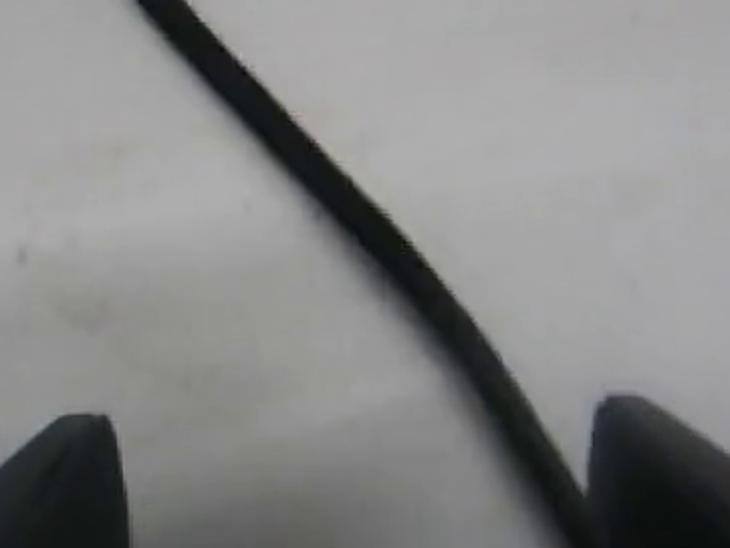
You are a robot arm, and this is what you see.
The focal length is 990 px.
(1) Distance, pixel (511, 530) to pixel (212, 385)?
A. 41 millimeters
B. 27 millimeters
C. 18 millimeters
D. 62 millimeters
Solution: D
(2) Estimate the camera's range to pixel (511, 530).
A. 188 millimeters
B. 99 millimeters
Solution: A
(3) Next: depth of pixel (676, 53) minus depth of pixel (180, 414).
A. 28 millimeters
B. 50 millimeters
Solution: A
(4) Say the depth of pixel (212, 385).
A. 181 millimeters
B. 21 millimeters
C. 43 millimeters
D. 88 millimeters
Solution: A
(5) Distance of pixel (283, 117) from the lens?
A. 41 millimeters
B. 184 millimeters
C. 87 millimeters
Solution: B
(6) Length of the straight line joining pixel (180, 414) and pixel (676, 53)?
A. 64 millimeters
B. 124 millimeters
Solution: B
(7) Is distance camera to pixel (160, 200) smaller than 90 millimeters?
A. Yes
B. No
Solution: B
